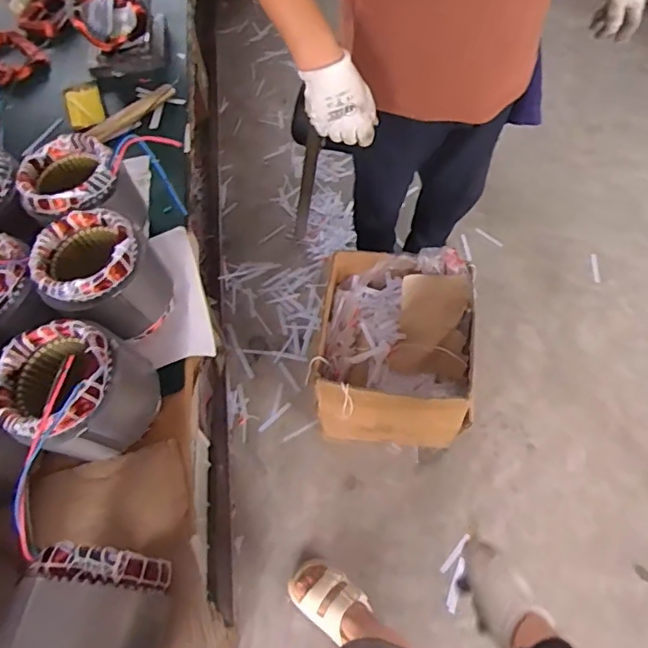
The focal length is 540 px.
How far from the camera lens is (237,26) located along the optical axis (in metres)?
2.377

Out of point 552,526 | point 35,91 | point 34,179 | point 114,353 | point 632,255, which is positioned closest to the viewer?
point 114,353

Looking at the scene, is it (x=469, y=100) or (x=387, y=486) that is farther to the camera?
(x=387, y=486)

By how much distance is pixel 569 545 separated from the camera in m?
1.439

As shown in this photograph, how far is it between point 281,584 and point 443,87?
122.5 cm

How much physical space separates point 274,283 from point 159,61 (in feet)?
2.661

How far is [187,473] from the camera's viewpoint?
2.402 feet

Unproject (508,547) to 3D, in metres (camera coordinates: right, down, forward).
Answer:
(0.481, 0.573, 1.428)

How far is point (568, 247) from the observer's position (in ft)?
5.864

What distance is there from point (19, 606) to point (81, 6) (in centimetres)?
105.7

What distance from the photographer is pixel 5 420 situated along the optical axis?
635 millimetres

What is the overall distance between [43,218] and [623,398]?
5.019ft

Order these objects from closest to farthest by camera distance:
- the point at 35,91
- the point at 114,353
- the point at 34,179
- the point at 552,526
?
1. the point at 114,353
2. the point at 34,179
3. the point at 35,91
4. the point at 552,526

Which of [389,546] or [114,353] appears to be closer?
[114,353]

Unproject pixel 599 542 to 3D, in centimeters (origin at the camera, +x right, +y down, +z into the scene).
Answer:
(73.5, 57.6, 145.6)

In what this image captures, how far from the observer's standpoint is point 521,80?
90.7cm

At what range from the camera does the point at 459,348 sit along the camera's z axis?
129.0cm

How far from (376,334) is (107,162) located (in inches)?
31.19

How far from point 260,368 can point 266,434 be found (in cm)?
20.3

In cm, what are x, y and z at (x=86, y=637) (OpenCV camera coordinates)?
(-23.0, 30.3, 56.0)

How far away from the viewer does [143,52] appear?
45.90 inches

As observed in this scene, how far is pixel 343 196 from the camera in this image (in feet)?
6.464
